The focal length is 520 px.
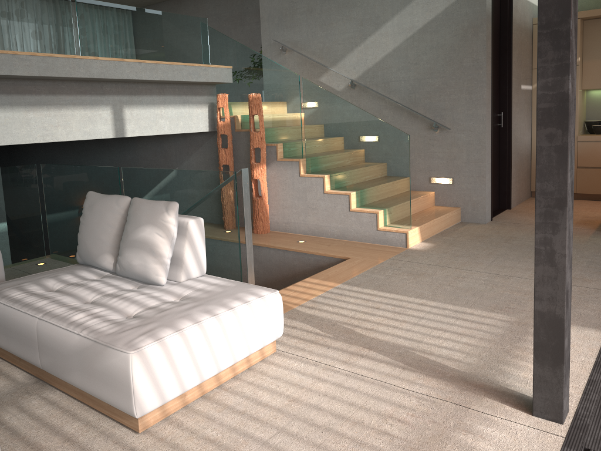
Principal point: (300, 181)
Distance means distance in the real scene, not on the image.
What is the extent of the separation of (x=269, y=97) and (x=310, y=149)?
828 millimetres

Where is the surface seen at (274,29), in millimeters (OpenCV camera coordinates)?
(-381, -2218, 7559)

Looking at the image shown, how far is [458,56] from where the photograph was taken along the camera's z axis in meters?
5.99

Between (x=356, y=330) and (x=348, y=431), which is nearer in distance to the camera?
(x=348, y=431)

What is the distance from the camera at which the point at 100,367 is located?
228cm

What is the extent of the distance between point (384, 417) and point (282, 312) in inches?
33.2

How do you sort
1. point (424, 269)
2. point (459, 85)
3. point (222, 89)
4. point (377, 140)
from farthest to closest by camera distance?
1. point (222, 89)
2. point (459, 85)
3. point (377, 140)
4. point (424, 269)

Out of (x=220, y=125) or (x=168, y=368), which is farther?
(x=220, y=125)

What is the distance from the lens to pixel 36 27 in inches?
181

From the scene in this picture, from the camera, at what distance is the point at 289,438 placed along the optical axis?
217 cm

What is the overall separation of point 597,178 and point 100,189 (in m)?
6.36

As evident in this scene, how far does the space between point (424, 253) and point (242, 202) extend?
2.47 m

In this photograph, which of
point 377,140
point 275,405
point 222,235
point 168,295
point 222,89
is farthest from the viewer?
point 222,89

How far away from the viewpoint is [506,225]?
590 cm

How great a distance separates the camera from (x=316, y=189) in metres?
5.71

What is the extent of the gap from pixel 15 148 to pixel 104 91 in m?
5.80

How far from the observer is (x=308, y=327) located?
3.30 m

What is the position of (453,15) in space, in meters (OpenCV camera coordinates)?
(1.76, -1.91, 5.97)

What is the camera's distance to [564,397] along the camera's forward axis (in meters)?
2.18

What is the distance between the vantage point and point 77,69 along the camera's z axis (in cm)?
469

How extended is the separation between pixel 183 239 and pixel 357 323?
1.23 meters

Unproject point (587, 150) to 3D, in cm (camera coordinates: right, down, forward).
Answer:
(395, -43, 712)

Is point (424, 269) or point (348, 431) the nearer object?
point (348, 431)
